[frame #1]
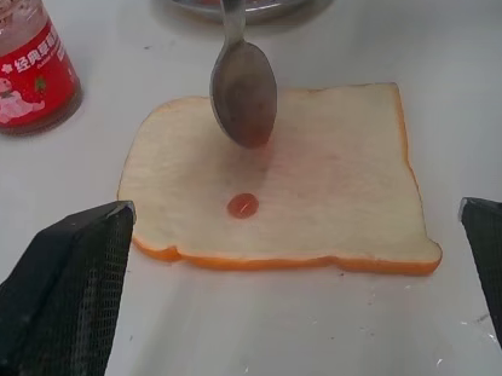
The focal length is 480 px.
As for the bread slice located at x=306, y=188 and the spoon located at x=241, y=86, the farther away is the bread slice.
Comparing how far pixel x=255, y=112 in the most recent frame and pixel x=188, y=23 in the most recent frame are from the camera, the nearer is pixel x=255, y=112 in the most recent frame.
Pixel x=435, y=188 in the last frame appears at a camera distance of 212 mm.
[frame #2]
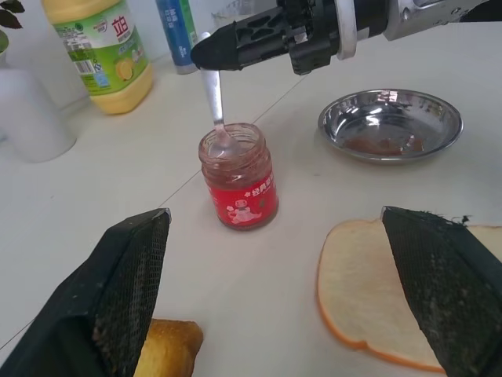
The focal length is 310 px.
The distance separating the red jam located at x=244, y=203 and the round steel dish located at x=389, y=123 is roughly 211 mm.
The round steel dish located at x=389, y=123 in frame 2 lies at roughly 349 mm from the camera.
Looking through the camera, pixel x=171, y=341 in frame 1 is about 181 mm away.
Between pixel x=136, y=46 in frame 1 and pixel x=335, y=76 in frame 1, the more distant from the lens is pixel x=136, y=46 in frame 1.
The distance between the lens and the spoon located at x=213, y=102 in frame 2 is 239 mm.
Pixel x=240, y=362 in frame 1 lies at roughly 173 mm from the camera.
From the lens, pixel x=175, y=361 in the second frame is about 179 mm away.
